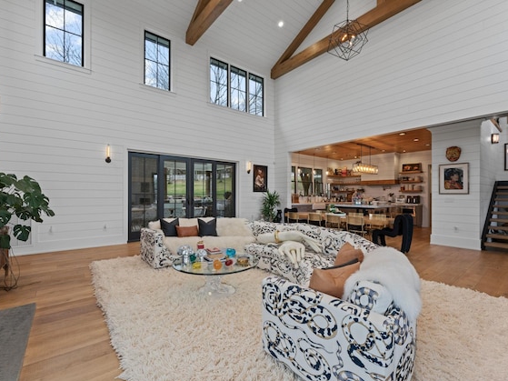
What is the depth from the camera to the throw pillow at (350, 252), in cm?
231.2
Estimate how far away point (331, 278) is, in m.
1.756
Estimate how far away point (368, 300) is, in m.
1.431
